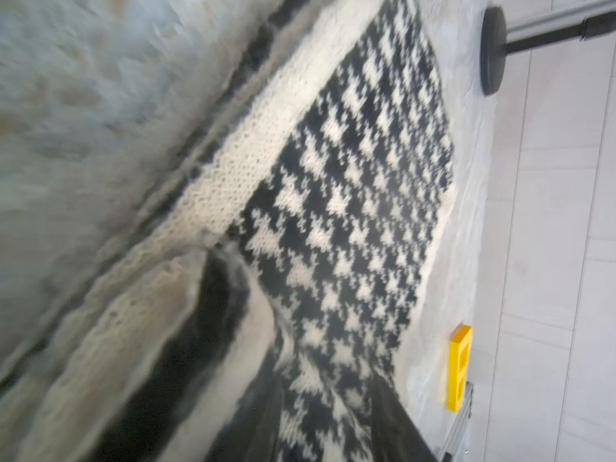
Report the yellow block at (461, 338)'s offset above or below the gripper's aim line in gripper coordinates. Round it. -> Down by 9 inches
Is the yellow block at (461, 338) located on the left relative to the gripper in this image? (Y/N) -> N
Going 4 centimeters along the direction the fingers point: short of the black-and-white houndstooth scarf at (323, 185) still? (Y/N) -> Y
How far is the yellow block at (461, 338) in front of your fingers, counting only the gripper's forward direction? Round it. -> About 9 inches
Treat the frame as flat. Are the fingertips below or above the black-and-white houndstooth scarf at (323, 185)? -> Below
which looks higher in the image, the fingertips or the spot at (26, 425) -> The fingertips
